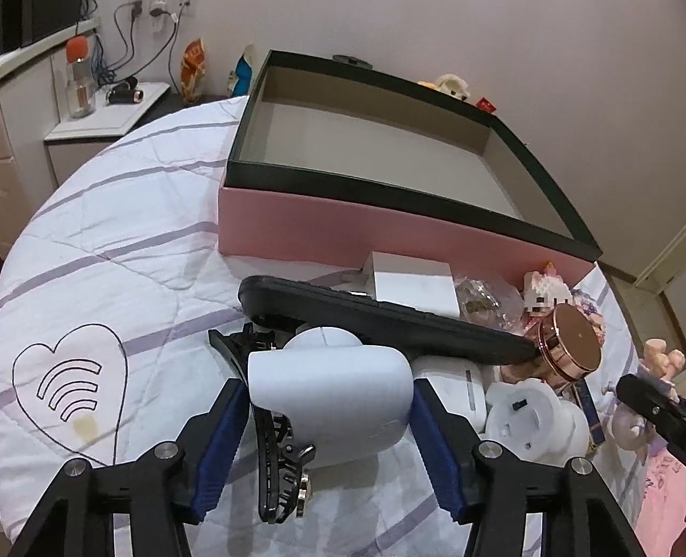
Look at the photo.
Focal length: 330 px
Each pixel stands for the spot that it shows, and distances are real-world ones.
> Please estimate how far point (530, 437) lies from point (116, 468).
Looks like 15.3 cm.
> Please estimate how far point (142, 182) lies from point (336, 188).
Looks like 13.7 cm.
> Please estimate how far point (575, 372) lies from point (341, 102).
Looks like 32.5 cm.
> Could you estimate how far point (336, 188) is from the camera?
Roughly 15.2 cm.
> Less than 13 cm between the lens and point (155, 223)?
No.
